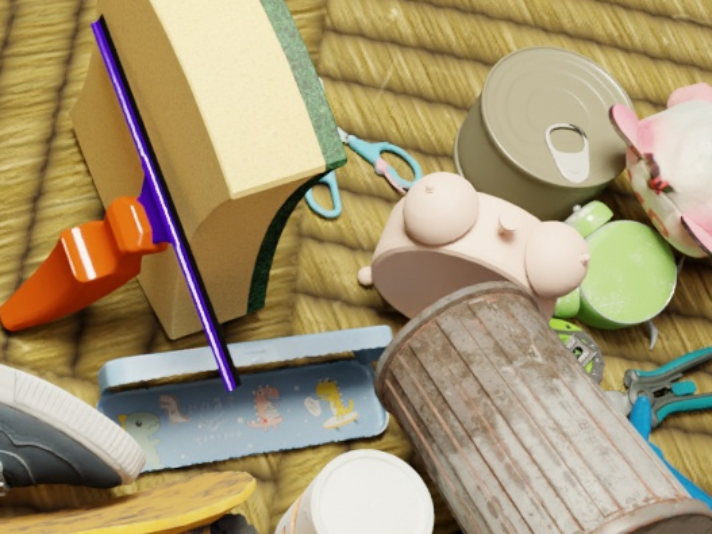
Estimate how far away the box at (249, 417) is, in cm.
85.8
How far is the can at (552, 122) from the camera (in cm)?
98.1
